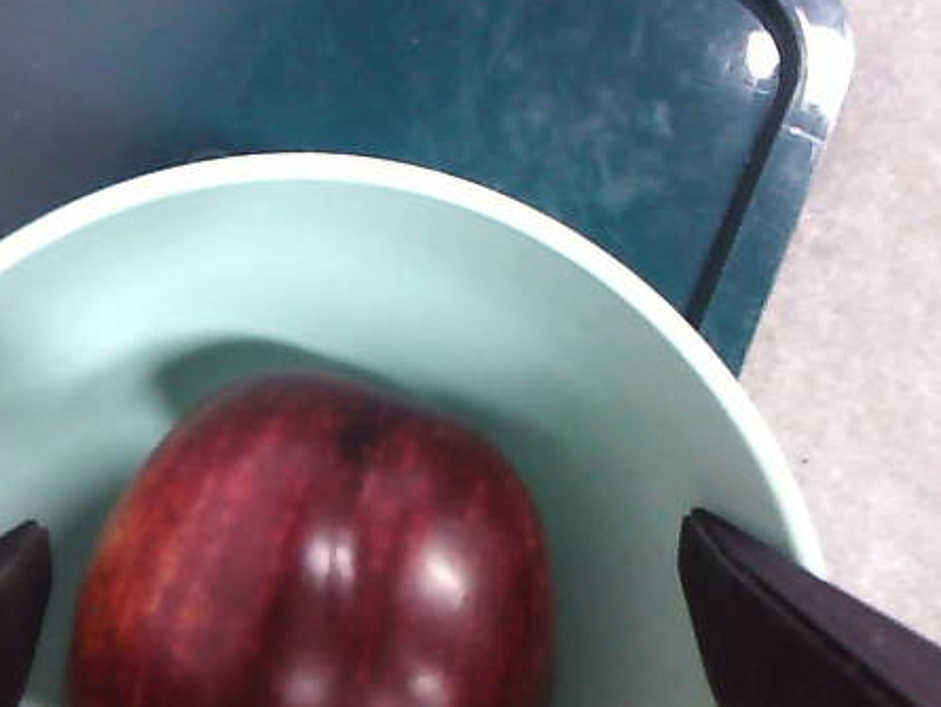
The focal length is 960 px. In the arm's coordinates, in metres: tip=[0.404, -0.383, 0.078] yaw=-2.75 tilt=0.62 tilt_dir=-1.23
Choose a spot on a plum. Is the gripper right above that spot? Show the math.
Plum: at (314, 608)
Going straight down, the gripper lands at: (376, 543)
Offset right in the picture ≈ -0.007 m
Offset up in the picture ≈ -0.007 m
Picture right, in the arm's axes = (cos(yaw), sin(yaw)) = (cos(-2.75), sin(-2.75)) = (-0.924, -0.382)
Picture up, in the arm's axes = (-sin(yaw), cos(yaw)) = (0.382, -0.924)
Move = offset right * picture right + offset up * picture up = -0.007 * (-0.924, -0.382) + (-0.007) * (0.382, -0.924) = (0.004, 0.009) m
New position = tip + move = (0.404, -0.383) + (0.004, 0.009) = (0.408, -0.374) m
Length of the move = sqrt(0.004^2 + 0.009^2) = 0.010 m
Lined up (within 0.02 m)? 0.010 < 0.02, so yes
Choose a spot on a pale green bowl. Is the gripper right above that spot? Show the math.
Pale green bowl: at (314, 183)
Going straight down, the gripper lands at: (376, 543)
Offset right in the picture ≈ -0.008 m
Offset up in the picture ≈ 0.044 m
Picture right, in the arm's axes = (cos(yaw), sin(yaw)) = (cos(-2.75), sin(-2.75)) = (-0.924, -0.382)
Picture up, in the arm's axes = (-sin(yaw), cos(yaw)) = (0.382, -0.924)
Move = offset right * picture right + offset up * picture up = -0.008 * (-0.924, -0.382) + 0.044 * (0.382, -0.924) = (0.024, -0.038) m
New position = tip + move = (0.404, -0.383) + (0.024, -0.038) = (0.428, -0.421) m
Length of the move = sqrt(0.024^2 + (-0.038)^2) = 0.045 m
Lined up (within 0.02 m)? 0.045 >= 0.02, so no
